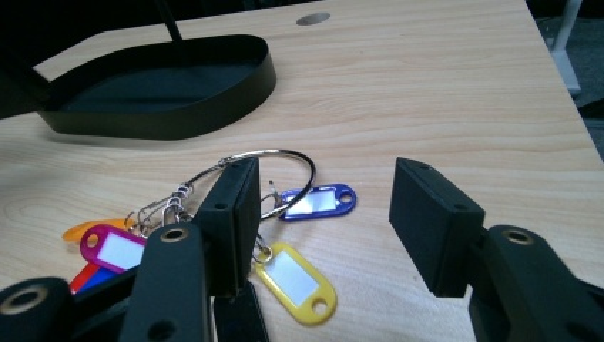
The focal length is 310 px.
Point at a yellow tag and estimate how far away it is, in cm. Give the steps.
Location: (302, 289)
Opposite edges: (271, 259), (329, 317)
Apparent span = sqrt((329 - 271)**2 + (317 - 259)**2) = 82 px
Physical span ~ 3.9 cm
Depth = focal length * physical span / apparent span = 310 * 3.9 / 82 = 14.7 cm
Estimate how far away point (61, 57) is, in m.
0.576
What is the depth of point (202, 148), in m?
0.250
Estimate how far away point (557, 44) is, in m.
1.349
